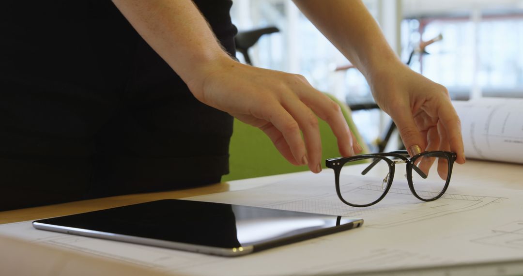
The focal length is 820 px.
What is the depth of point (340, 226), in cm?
68.7
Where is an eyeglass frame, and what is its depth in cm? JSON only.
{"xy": [391, 165], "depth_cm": 87.3}
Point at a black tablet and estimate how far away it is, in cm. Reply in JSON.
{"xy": [200, 225], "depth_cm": 68.7}
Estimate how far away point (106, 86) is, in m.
0.97
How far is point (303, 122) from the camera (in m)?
0.79
